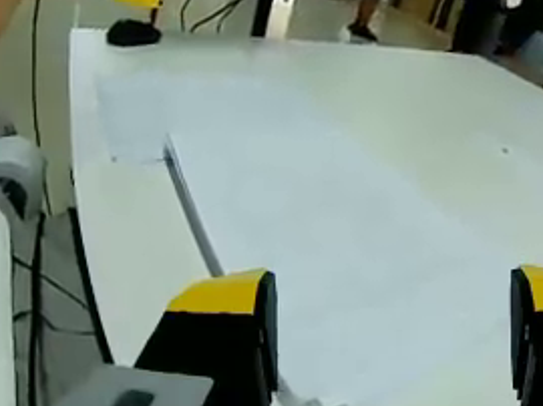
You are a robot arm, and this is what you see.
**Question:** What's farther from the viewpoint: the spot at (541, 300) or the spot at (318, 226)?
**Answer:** the spot at (318, 226)

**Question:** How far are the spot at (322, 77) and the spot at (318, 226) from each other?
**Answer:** 42.3 cm

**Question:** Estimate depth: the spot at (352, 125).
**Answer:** 57.3 cm

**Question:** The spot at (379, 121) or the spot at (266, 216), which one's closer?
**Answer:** the spot at (266, 216)

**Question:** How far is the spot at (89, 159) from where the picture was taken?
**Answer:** 39.6 cm

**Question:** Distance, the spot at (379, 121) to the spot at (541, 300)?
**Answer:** 54.9 cm

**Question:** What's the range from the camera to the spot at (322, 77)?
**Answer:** 72.1 cm

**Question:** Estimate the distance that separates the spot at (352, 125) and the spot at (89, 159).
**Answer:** 35.4 cm

